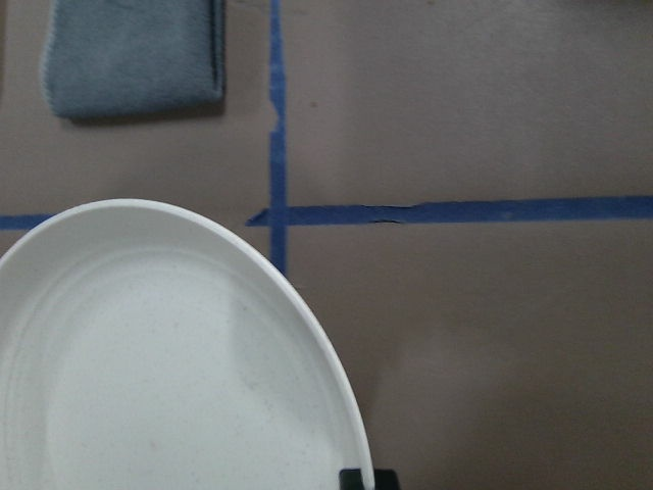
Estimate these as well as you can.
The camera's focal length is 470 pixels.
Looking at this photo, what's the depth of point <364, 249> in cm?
23.8 centimetres
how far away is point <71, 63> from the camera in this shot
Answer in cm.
28.0 centimetres
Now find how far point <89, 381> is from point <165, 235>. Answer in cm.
8.2 centimetres
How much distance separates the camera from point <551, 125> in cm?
21.1 centimetres
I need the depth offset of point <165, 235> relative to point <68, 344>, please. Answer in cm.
-2.8 centimetres
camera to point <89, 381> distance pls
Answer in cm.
20.9 centimetres
